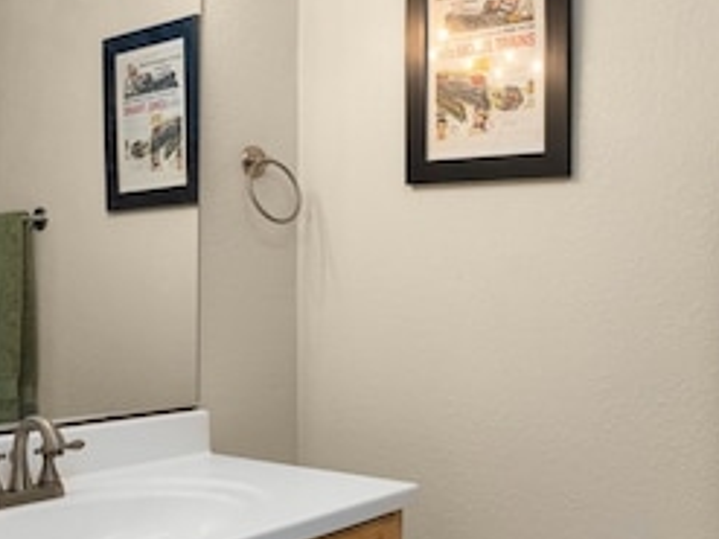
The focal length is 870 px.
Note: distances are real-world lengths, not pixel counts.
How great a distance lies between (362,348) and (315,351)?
14cm

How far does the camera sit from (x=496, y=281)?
1.81 m

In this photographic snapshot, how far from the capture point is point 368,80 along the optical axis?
2.02 m

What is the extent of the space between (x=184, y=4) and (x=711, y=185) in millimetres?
1133

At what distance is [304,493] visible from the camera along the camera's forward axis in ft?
4.80

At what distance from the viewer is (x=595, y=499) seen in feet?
5.45

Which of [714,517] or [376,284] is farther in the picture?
[376,284]

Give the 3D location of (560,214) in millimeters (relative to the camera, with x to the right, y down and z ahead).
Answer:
(405, -109, 1717)

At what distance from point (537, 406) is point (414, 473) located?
0.35 metres

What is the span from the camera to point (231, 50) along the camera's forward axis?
1986mm

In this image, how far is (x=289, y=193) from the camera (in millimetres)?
2113

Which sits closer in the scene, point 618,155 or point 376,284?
point 618,155

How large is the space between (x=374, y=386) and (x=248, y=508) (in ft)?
2.11

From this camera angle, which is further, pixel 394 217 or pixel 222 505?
pixel 394 217

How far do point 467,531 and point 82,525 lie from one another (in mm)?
792

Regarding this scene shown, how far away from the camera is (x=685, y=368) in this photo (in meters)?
1.56

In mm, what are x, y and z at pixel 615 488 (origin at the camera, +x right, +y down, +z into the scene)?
(497, 422, 1637)

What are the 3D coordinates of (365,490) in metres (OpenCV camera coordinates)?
(0.01, 0.38, 1.48)

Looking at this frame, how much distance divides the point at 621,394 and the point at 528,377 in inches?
7.9

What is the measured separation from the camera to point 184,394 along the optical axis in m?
1.87

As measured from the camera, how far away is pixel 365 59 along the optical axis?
203 centimetres
